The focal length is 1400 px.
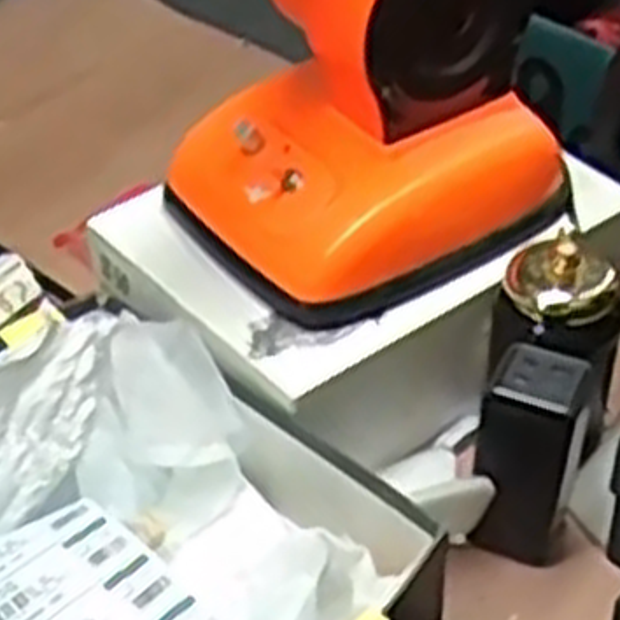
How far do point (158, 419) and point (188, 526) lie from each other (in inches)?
2.56

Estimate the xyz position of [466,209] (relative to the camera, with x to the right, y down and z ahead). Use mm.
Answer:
(95, -61, 861)

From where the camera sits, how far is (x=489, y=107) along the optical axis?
0.863 metres

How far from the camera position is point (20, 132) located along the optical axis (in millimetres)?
1169

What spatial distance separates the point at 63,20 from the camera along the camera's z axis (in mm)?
1342

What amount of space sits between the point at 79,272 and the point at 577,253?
0.393 metres

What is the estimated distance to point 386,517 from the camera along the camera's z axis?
0.766 meters

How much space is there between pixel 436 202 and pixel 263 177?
105 millimetres

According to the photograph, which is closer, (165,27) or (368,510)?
(368,510)

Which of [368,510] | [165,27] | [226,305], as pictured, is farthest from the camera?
[165,27]

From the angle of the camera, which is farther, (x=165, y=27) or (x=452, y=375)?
(x=165, y=27)

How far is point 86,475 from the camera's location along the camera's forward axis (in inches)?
32.26

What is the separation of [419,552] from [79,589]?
0.602 ft

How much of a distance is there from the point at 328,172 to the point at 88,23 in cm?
57.8

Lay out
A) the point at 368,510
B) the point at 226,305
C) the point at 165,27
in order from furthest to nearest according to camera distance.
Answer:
the point at 165,27 → the point at 226,305 → the point at 368,510

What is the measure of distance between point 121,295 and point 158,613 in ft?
0.913

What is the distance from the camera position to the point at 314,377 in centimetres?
81.5

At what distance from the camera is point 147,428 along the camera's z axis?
81.1 cm

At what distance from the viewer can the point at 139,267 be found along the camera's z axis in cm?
88.4

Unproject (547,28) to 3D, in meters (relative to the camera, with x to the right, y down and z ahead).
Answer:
(0.166, -0.196, 1.005)

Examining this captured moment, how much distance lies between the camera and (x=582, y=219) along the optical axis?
0.924 metres

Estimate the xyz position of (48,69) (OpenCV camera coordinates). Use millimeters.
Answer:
(-240, -219, 1306)
